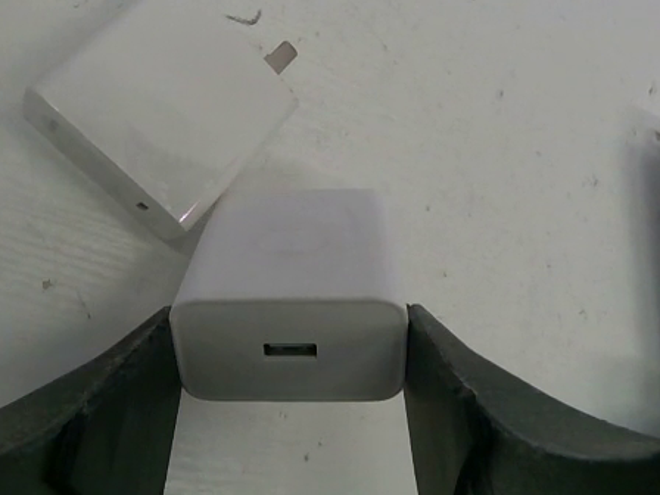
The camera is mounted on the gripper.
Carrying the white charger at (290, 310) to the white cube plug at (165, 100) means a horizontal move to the left in the frame.
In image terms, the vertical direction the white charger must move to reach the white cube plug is up.
